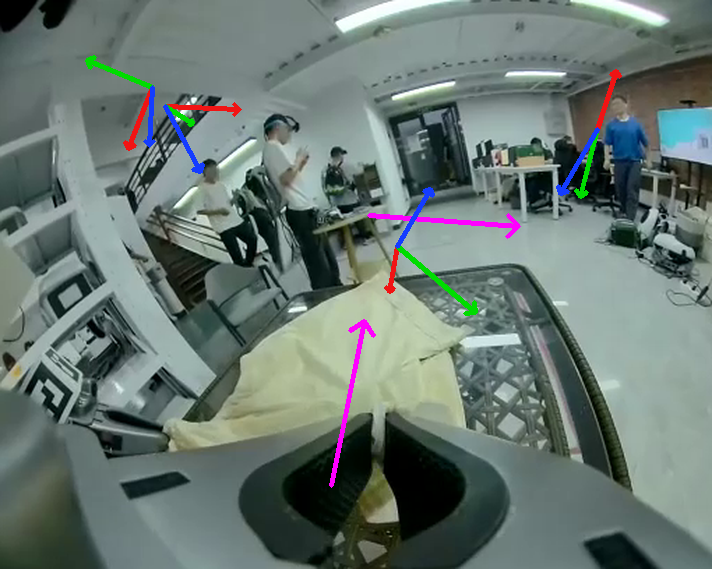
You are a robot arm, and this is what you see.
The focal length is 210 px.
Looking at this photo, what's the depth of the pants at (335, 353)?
about 0.309 m
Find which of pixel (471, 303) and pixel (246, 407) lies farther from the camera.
pixel (471, 303)
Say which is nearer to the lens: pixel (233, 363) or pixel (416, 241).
pixel (233, 363)
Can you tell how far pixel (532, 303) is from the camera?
about 0.273 m
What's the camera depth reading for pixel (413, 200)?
about 5.674 m
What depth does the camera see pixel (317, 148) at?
about 3.560 m
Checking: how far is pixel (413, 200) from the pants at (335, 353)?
about 6.139 m
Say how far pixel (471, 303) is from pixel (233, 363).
about 0.515 m
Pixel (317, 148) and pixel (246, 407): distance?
about 4.259 m
